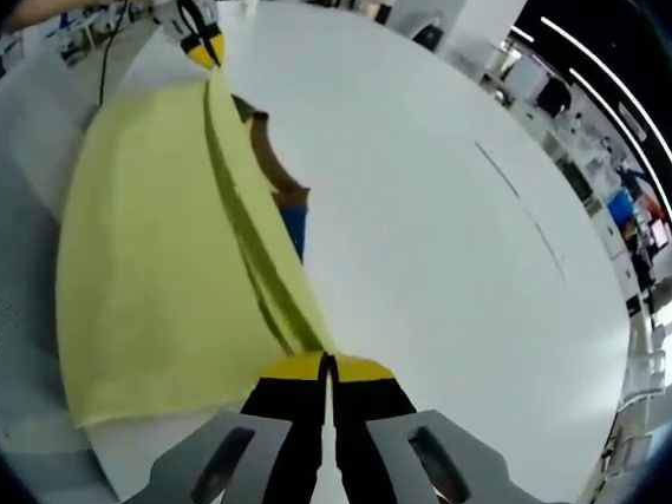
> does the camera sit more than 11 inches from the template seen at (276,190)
No
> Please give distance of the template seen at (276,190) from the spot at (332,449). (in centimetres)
18.3 centimetres
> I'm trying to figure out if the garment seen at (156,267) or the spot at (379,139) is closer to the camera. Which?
The garment seen at (156,267)
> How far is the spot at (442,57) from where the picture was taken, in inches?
73.1 inches
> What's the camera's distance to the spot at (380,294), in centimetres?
17.3 centimetres
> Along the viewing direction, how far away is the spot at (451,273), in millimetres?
202 millimetres
